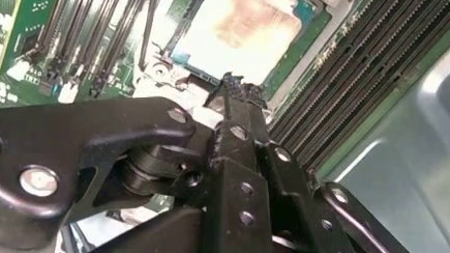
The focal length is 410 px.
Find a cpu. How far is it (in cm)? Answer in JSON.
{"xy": [239, 28], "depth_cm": 18.0}
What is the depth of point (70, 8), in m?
0.181
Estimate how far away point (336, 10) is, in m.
0.181
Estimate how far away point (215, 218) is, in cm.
7.8
